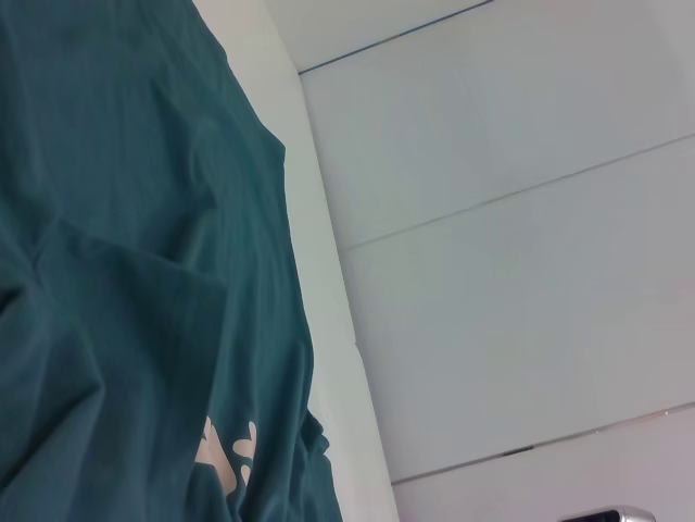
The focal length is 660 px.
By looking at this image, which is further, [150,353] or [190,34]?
[190,34]

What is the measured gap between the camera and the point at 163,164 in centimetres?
46.2

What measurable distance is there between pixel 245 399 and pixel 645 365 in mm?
665

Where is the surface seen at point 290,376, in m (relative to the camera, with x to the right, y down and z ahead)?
(-0.043, 0.095, 0.566)

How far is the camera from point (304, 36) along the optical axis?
3.943 ft

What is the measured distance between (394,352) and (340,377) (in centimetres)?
22.2

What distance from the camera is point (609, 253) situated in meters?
0.98

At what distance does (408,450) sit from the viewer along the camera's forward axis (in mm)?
948

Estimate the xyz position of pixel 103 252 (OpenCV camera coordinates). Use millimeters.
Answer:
(-105, -6, 294)

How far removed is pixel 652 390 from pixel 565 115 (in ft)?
1.52

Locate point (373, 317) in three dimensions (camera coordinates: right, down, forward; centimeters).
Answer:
(5.1, 8.1, 104.7)

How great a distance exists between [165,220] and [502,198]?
74.8cm

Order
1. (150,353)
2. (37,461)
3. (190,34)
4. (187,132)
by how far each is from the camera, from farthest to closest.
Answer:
(190,34)
(187,132)
(150,353)
(37,461)

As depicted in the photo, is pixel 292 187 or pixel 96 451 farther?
pixel 292 187

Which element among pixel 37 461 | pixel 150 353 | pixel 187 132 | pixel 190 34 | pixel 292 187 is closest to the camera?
pixel 37 461

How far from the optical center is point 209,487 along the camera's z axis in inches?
14.03

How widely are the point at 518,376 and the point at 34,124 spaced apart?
2.619 ft

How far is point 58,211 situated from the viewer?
283 millimetres

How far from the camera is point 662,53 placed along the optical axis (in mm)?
1090

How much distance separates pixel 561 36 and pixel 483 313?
20.43 inches

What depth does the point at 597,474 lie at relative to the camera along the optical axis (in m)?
0.87

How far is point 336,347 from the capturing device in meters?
0.84
